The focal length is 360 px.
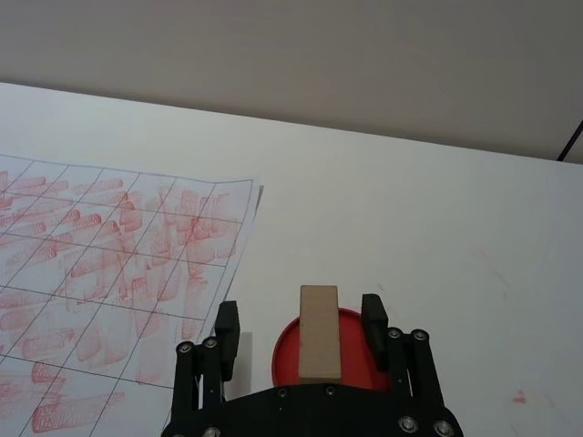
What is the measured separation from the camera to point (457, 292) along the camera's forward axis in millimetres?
224

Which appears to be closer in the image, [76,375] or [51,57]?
[76,375]

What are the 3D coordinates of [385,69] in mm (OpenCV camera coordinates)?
(73, -118, 282)

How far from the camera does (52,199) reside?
259mm

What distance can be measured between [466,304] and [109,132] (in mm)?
304

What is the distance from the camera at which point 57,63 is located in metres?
0.333

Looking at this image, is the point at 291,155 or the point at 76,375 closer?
the point at 76,375

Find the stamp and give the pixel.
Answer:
(319, 332)

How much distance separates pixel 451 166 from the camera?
282 millimetres

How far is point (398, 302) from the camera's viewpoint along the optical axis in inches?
8.67

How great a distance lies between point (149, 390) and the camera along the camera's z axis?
0.623ft

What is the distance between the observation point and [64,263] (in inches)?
9.08

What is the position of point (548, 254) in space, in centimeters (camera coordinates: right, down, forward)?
(17.3, 2.4, 24.0)

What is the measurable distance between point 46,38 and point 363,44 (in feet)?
0.921

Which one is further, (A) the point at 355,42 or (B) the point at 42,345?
(A) the point at 355,42

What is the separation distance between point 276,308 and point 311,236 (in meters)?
0.055

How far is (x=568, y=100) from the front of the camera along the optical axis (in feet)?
0.909

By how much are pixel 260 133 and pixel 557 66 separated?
0.228 m
